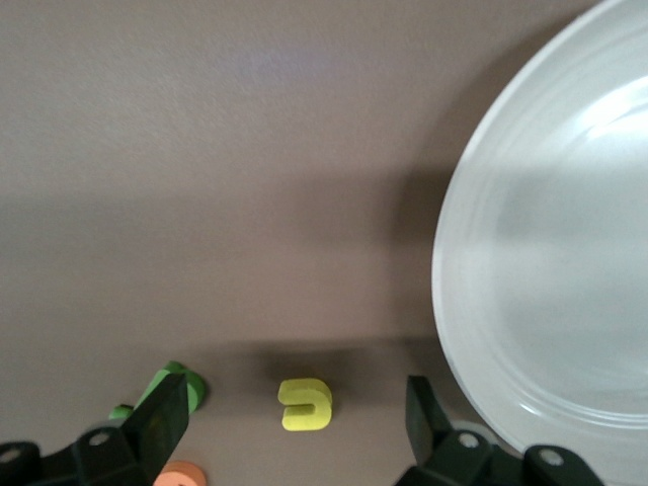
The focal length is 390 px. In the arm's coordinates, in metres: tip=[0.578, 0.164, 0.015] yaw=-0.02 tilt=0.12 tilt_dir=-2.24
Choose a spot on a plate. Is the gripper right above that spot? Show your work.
Plate: at (541, 258)
Where the gripper would land: (305, 363)
Gap right in the picture ~ 0.099 m
Gap up in the picture ~ 0.053 m
Picture right, in the arm's axes = (cos(yaw), sin(yaw)) = (cos(-0.02), sin(-0.02)) = (1.000, -0.020)
Picture up, in the arm's axes = (-sin(yaw), cos(yaw)) = (0.020, 1.000)
Move = gap right * picture right + gap up * picture up = 0.099 * (1.000, -0.020) + 0.053 * (0.020, 1.000) = (0.100, 0.051) m
Goal = tip + move = (0.578, 0.164) + (0.100, 0.051) = (0.678, 0.215) m
Length of the move = sqrt(0.100**2 + 0.051**2) = 0.112 m
Lined up (within 0.02 m)? 0.112 >= 0.02, so no
